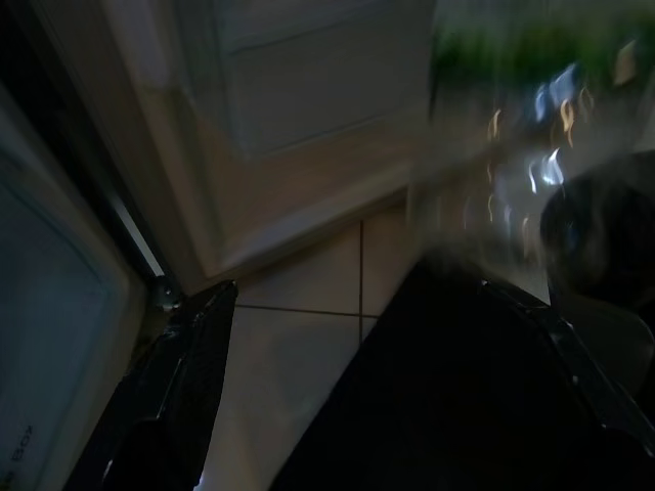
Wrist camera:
<question>Am I right that point (318, 348) is closer to the camera than point (106, 440), or not?
A) Yes B) No</question>
<answer>B) No</answer>
<question>Am I right that point (54, 133) is closer to the camera than point (108, 360), or not?
A) Yes B) No</question>
<answer>A) Yes</answer>
<question>Am I right that point (158, 188) is closer to the camera than point (272, 397), or not?
A) Yes B) No</question>
<answer>A) Yes</answer>
<question>What distance separates point (64, 238) from the camera?
A) 0.535 m B) 0.358 m</question>
<answer>B) 0.358 m</answer>
<question>How far is point (108, 360) located from point (64, 238)?
A) 0.138 m B) 0.379 m C) 0.229 m D) 0.628 m</question>
<answer>A) 0.138 m</answer>
